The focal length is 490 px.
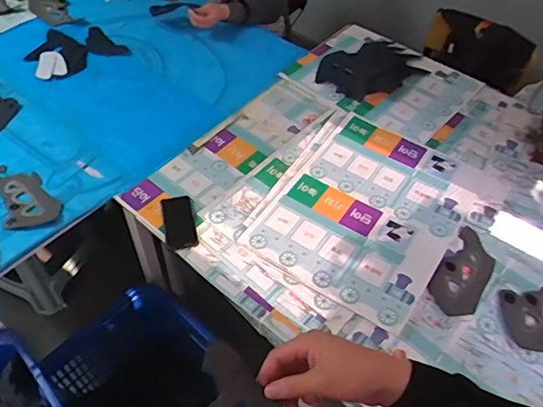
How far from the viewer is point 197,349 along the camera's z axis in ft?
4.837

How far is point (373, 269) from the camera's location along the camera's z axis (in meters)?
1.112

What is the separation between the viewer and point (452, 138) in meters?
1.474

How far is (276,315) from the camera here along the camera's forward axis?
1.025 metres

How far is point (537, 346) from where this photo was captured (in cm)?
104.3

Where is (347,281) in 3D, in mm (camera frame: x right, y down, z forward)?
(164, 171, 1083)

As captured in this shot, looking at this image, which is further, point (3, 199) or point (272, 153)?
point (272, 153)

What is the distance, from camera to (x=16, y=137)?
1308 mm

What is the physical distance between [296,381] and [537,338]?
758 millimetres

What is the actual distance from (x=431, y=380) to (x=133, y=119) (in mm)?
1103

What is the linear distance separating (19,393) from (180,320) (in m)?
0.470

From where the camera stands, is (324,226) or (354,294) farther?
(324,226)

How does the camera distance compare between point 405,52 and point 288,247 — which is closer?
point 288,247

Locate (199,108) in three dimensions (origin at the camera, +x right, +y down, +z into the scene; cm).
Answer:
(-22.2, -29.1, 149.8)

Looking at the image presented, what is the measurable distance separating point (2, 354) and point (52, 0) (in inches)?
50.11

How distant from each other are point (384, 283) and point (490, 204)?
0.429m

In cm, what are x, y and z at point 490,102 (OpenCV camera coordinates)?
(73.5, -34.0, 169.6)

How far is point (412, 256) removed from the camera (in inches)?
45.05

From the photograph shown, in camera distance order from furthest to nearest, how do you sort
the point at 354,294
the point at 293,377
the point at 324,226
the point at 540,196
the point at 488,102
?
the point at 488,102, the point at 540,196, the point at 324,226, the point at 354,294, the point at 293,377

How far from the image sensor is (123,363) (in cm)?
152.7

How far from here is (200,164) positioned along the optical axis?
129.1cm

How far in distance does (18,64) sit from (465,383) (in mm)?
1557

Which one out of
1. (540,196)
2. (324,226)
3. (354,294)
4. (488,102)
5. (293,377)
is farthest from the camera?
(488,102)
